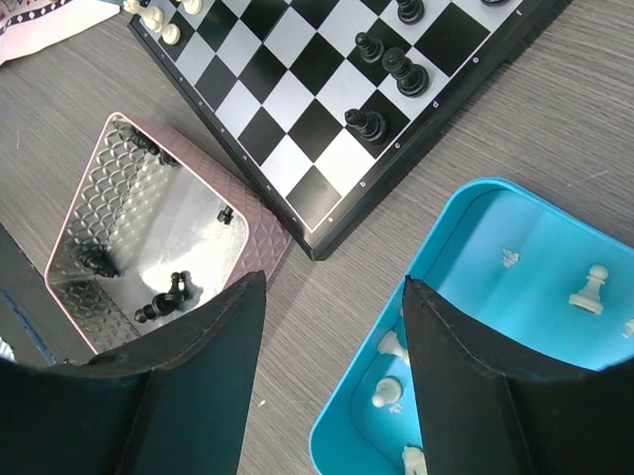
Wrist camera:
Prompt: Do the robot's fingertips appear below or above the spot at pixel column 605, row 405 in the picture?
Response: Above.

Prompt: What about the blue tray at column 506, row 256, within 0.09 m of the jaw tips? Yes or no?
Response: No.

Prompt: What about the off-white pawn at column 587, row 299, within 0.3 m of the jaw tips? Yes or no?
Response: Yes.

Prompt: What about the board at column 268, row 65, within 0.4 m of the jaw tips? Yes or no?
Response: Yes.

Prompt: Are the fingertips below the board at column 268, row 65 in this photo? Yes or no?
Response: Yes.

